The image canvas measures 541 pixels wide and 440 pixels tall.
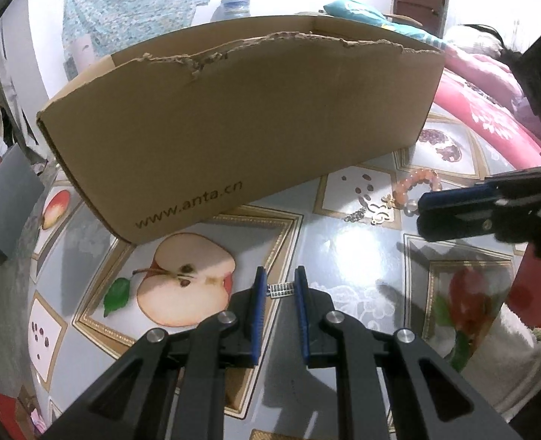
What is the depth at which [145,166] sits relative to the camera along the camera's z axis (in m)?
0.107

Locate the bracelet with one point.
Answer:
[417, 187]

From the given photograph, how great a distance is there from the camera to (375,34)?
18.2 cm

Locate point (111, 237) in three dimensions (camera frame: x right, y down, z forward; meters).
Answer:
(-0.128, 0.014, 0.153)

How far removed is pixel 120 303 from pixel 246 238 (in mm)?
99

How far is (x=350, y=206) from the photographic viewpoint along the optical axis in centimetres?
16.4

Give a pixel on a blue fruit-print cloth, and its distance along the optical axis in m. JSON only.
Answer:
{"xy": [355, 249], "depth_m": 0.142}

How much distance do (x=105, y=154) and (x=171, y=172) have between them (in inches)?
1.57

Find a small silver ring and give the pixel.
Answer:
(280,289)

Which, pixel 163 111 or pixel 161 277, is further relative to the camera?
pixel 161 277

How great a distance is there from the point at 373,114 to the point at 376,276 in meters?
0.118

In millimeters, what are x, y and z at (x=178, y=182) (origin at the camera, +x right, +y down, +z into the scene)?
(-53, -22, 126)

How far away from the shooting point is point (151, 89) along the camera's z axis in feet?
0.258

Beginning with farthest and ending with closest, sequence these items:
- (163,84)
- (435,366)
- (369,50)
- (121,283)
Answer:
(121,283)
(369,50)
(163,84)
(435,366)

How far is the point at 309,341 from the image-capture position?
7.1cm

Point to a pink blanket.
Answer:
(497, 121)

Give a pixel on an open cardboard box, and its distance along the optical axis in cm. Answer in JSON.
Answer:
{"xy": [242, 128], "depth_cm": 11.7}

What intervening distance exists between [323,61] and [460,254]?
166 millimetres

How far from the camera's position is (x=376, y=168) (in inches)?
7.46

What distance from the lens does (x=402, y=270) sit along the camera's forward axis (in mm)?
130

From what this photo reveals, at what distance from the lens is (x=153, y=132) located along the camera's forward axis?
95 mm

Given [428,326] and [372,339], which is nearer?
[372,339]
